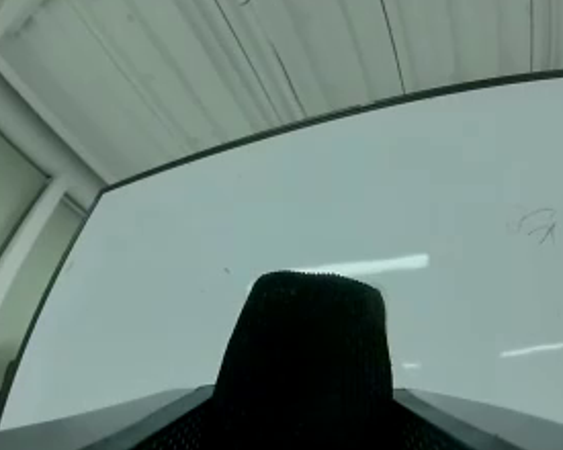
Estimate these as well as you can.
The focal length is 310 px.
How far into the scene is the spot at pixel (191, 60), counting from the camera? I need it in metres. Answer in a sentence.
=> It's 1.563 m away.
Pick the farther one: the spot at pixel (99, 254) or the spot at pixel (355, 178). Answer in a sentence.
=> The spot at pixel (99, 254) is deeper.
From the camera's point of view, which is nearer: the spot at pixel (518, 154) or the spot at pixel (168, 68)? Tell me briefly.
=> The spot at pixel (518, 154), I think.
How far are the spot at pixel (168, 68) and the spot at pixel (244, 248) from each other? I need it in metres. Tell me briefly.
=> Looks like 1.643 m.
